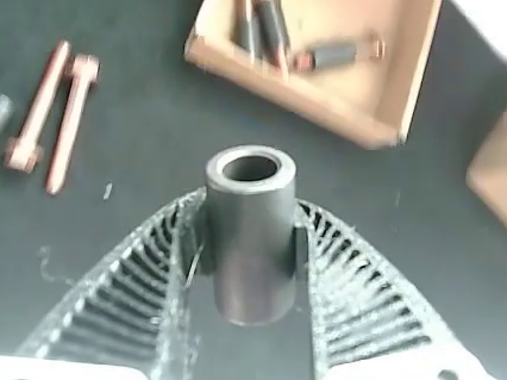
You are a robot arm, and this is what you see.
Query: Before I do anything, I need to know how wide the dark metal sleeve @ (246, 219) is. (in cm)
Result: 1.9 centimetres.
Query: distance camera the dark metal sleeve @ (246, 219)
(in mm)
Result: 113 millimetres.
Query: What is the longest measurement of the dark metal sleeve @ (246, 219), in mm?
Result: 42 millimetres.
